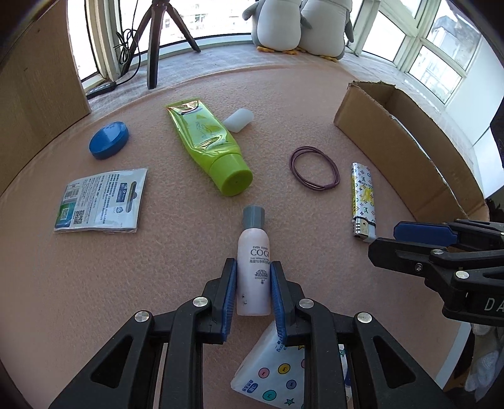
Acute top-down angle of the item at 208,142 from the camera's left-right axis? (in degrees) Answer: about 60°
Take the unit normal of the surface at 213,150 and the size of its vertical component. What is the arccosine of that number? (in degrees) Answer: about 17°
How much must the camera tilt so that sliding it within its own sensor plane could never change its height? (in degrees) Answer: about 29°
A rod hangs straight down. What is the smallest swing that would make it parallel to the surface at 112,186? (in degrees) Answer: about 84°
